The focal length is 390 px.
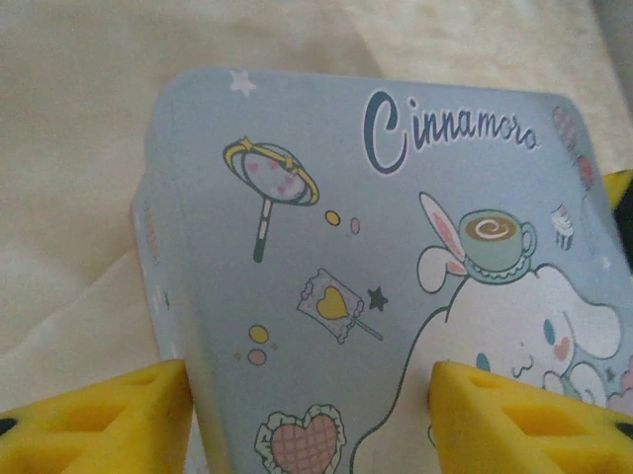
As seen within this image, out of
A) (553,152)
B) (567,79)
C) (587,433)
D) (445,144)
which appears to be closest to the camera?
(587,433)

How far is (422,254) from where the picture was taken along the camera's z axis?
9.6 cm

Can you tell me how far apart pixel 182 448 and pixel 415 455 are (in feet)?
0.17

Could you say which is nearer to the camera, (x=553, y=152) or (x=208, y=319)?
(x=208, y=319)

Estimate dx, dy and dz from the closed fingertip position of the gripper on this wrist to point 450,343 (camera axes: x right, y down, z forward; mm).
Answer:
(34, -9, 3)

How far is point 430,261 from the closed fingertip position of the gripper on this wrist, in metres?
0.04

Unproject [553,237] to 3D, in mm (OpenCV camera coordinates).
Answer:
(77, -1, 122)

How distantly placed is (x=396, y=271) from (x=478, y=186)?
3.8 centimetres

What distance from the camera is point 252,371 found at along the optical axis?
0.07 metres

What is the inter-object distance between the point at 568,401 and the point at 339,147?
2.66 inches

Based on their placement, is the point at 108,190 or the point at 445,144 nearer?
the point at 445,144

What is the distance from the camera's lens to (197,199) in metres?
0.07

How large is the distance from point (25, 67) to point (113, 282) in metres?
0.08

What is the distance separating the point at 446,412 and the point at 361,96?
74 mm

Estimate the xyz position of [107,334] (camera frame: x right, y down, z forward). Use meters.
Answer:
(-0.066, 0.031, 0.125)

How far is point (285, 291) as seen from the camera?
0.08m

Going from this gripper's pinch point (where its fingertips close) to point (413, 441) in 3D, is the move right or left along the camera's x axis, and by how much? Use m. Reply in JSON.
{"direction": "right", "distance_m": 0.023}

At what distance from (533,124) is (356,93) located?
69mm

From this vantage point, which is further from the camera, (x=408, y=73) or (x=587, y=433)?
(x=408, y=73)

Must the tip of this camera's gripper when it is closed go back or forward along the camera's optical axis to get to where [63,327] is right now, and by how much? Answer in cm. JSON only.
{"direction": "forward", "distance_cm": 2.6}

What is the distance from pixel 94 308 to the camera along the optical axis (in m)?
0.12

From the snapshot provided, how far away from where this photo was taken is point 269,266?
78 mm

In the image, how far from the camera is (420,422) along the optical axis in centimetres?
9.1

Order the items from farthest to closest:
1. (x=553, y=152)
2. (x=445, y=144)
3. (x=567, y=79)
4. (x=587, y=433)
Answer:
(x=567, y=79), (x=553, y=152), (x=445, y=144), (x=587, y=433)

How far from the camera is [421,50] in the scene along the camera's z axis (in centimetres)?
23.7

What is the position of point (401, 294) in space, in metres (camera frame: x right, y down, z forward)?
(0.021, 0.013, 0.092)

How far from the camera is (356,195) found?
0.291ft
